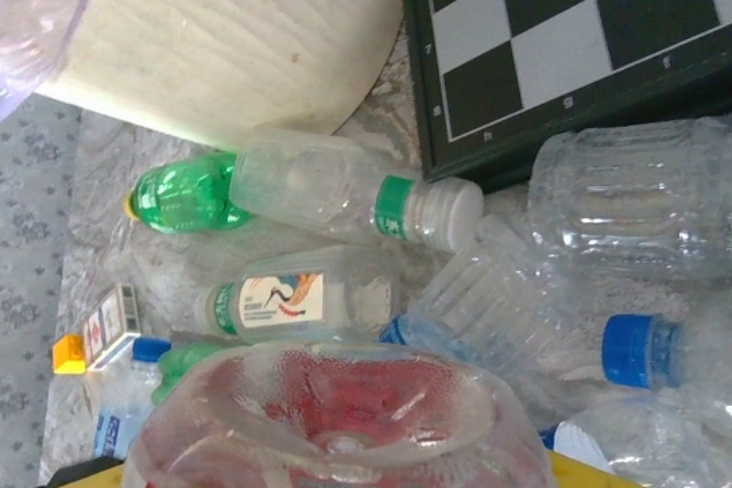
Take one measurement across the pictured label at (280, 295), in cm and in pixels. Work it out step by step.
Physical size ≈ 2.9 cm
Edges: (279, 275), (283, 322)
Size in the image = √((283 - 279)² + (322 - 275)²) = 47 px
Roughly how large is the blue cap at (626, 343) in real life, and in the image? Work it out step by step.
Physical size ≈ 2.8 cm
Edges: (623, 385), (629, 315)
Size in the image = √((629 - 623)² + (385 - 315)²) = 70 px
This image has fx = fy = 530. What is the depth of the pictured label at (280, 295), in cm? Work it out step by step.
Distance from the camera = focal length · physical size / size in the image = 530 · 2.9 / 47 = 32.7 cm
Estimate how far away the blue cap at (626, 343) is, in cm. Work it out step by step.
Distance from the camera = focal length · physical size / size in the image = 530 · 2.8 / 70 = 21.2 cm
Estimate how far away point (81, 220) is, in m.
0.674
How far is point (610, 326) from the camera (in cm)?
21.5
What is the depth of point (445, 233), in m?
0.273
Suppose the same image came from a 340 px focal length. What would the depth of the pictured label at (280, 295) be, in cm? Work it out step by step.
Distance from the camera = focal length · physical size / size in the image = 340 · 2.9 / 47 = 21.0 cm
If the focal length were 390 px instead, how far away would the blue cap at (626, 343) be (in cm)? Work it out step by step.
Distance from the camera = focal length · physical size / size in the image = 390 · 2.8 / 70 = 15.6 cm
